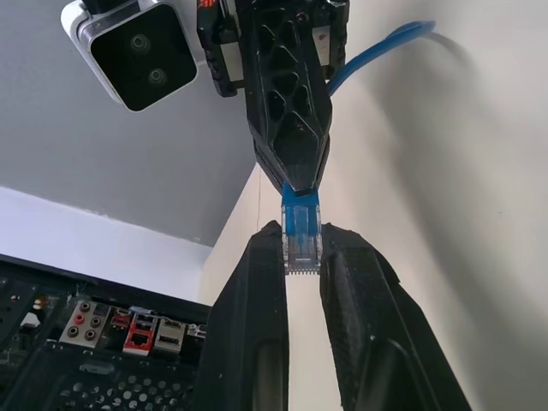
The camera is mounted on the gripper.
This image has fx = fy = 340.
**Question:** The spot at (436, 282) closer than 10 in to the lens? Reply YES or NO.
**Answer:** YES

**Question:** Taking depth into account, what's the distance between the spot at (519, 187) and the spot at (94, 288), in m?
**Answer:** roughly 0.288 m

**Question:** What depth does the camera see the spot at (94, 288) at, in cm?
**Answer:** Looks like 26.9 cm.

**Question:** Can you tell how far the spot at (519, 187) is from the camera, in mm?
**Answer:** The depth is 137 mm.

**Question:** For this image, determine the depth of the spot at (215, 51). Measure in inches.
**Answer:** Around 5.3 in.

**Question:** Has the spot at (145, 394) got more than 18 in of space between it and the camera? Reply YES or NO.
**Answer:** NO

